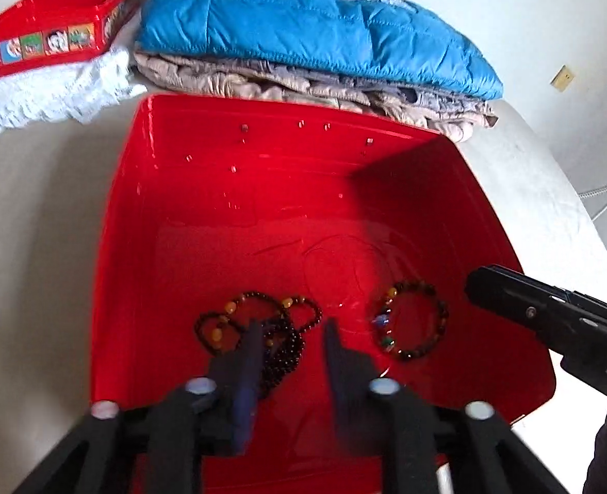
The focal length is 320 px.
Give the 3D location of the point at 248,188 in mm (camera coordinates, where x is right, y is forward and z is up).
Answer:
(-42, 238, 45)

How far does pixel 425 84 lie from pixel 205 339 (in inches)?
14.31

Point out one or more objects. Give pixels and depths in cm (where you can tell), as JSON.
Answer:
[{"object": "large red tray", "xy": [291, 201], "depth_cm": 24.2}, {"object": "beaded bracelet", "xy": [440, 309]}, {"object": "dark beaded necklace", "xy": [285, 309]}, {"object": "folded blue jacket", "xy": [316, 20], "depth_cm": 26.6}, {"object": "small red box", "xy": [53, 26]}]

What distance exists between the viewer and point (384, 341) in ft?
0.65

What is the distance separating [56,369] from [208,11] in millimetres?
320

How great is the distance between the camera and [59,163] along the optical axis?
0.645 feet

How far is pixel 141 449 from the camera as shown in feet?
0.20

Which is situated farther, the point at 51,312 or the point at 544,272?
the point at 544,272

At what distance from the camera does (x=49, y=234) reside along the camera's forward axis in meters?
0.17

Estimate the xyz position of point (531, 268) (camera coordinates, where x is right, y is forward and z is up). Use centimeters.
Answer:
(26.4, 29.7, -2.4)

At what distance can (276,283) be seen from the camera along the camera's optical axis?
20.2 cm

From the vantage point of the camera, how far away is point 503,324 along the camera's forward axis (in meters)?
0.19

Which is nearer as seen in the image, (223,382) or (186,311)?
(223,382)

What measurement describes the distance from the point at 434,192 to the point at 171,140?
217mm

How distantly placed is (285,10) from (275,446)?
0.36 meters

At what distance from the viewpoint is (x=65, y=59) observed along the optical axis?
234 mm

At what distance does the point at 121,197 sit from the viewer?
13.9 centimetres
